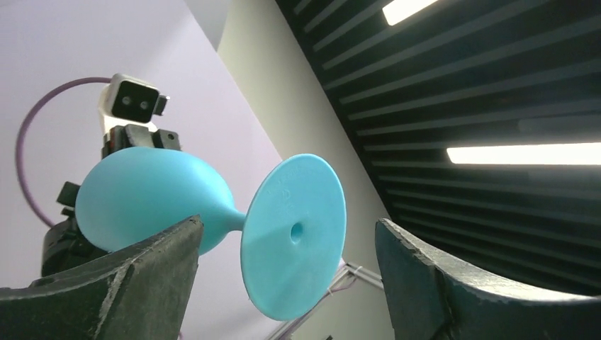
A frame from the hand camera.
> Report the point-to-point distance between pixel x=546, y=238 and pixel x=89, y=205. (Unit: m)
About 3.02 meters.
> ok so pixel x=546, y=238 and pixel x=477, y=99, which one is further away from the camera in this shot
Pixel x=546, y=238.
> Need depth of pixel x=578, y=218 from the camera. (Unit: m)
About 2.04 meters.
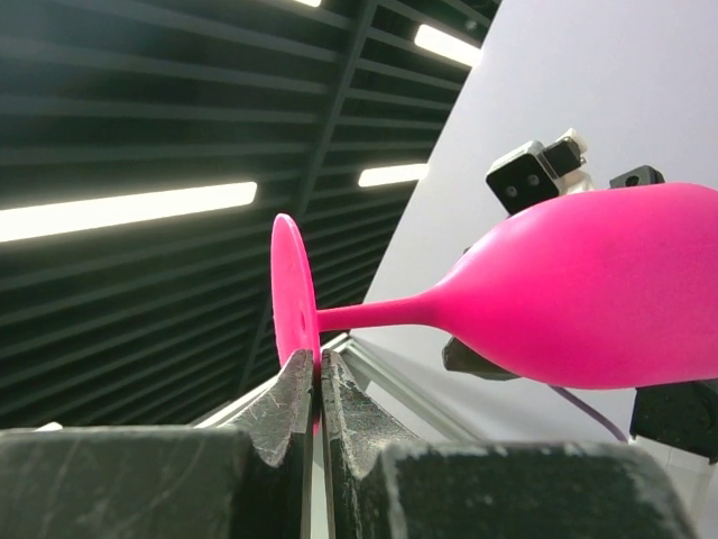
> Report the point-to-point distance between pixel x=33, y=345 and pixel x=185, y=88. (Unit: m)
About 1.16 meters.
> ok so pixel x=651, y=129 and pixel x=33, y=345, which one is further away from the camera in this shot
Pixel x=33, y=345.
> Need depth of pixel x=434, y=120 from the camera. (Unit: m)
About 3.66 meters.
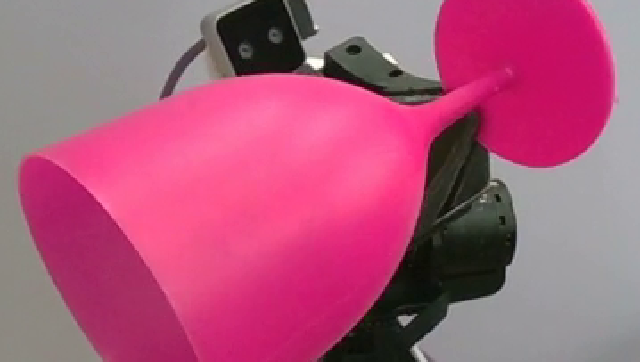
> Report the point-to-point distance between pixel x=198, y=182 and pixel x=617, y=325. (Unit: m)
About 0.76 meters.
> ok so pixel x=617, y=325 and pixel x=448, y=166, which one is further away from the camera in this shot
Pixel x=617, y=325.
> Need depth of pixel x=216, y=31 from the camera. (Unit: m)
About 0.40 meters.
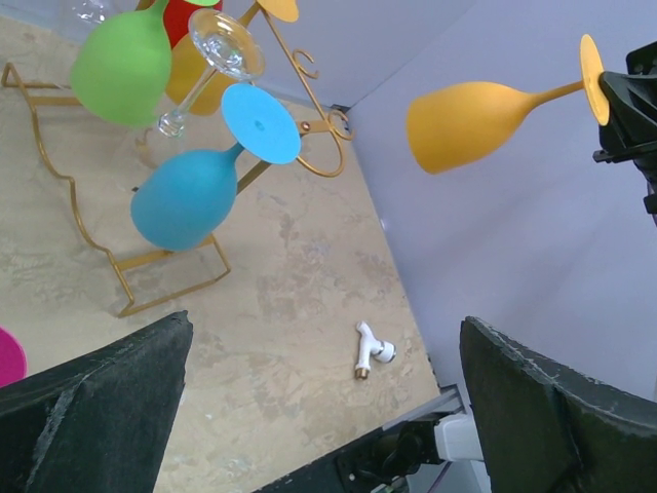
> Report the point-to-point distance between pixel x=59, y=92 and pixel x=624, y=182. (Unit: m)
About 0.90 meters.
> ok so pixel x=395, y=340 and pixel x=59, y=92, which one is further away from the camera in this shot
Pixel x=395, y=340.
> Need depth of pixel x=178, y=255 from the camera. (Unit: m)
About 0.65 meters.
